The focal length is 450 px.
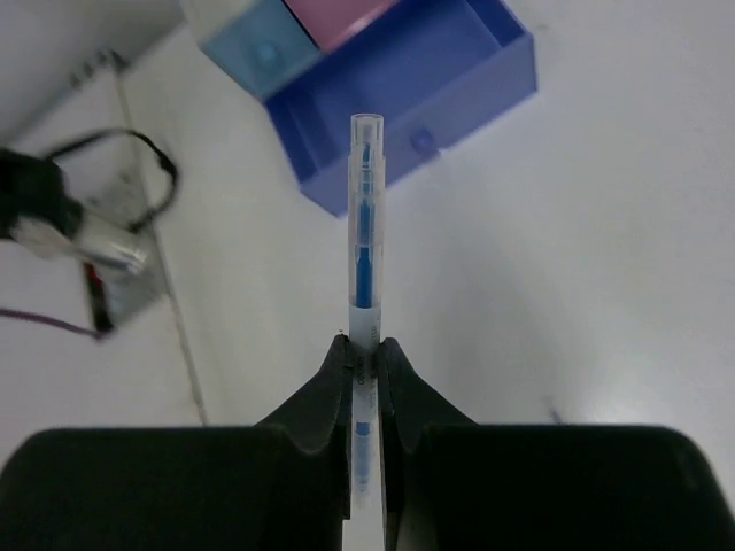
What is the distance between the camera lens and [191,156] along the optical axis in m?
0.565

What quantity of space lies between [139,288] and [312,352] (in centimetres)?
25.3

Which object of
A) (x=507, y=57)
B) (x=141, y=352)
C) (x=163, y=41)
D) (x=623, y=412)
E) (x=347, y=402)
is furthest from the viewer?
(x=163, y=41)

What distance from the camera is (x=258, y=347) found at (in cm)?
46.4

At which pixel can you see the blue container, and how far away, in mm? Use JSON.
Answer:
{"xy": [459, 96], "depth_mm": 369}

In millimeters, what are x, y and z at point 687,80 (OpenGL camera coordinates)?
(251, 162, -361)

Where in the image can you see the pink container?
(343,13)

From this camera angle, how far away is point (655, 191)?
35.3 cm

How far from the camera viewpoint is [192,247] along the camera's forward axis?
53.2 cm

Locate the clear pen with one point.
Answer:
[363,251]

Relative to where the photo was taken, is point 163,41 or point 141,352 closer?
point 141,352

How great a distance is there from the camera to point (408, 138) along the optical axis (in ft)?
1.283

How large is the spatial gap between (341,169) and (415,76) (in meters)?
0.148

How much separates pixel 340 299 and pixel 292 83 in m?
0.251

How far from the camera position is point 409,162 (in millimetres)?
424

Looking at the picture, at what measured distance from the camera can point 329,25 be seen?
0.389 meters

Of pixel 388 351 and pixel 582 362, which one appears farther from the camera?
pixel 582 362

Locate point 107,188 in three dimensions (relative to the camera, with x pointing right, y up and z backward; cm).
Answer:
(-36.0, 12.4, -60.0)

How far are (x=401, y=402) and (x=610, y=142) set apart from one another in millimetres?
368

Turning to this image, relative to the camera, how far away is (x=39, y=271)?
629 mm
